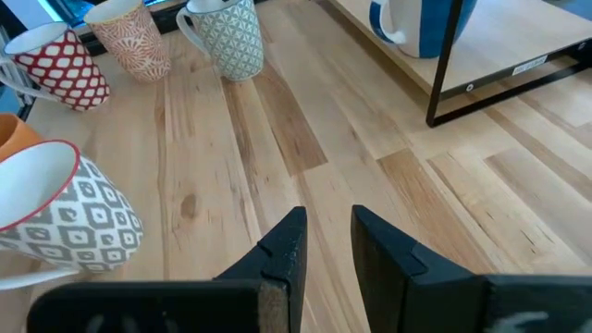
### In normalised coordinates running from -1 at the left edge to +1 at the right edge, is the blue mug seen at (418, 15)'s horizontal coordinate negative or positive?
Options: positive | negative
positive

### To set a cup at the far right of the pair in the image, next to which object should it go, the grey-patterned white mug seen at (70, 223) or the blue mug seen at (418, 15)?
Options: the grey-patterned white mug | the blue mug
the blue mug

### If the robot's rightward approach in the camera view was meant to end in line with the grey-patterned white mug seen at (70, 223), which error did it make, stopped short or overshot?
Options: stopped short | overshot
overshot

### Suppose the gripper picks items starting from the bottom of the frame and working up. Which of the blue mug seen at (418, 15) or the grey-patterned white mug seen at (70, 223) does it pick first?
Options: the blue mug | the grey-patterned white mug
the grey-patterned white mug

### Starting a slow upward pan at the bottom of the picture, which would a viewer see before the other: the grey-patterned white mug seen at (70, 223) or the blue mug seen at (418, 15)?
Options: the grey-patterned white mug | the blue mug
the grey-patterned white mug

